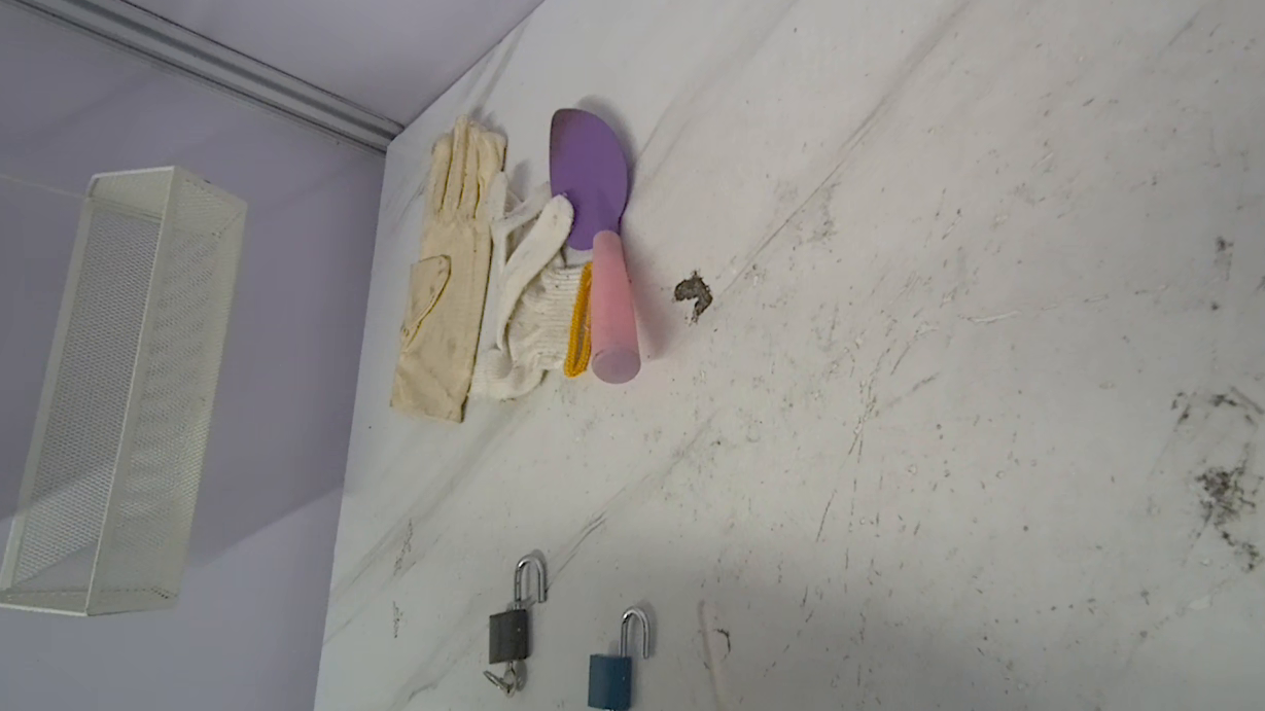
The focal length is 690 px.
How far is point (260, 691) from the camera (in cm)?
68.6
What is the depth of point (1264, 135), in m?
0.207
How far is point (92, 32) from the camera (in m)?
0.637
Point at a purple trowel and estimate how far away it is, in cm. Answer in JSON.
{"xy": [588, 160], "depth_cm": 45.3}
